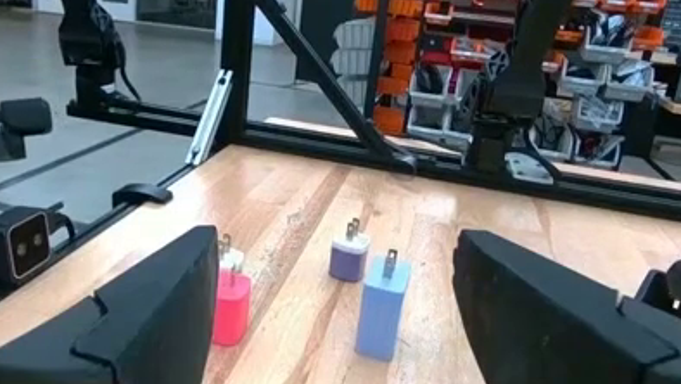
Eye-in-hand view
**Looking at a see-through print of this image from behind, is the red plug block located at 235,286 to the right or left of the pale blue block located at 386,289?
1: left
2: right**
2

**If a caption for this image read 'the pale blue block located at 386,289 is on the left, the red plug block located at 235,286 is on the right', would the caption contain an error?
1: yes
2: no**
1

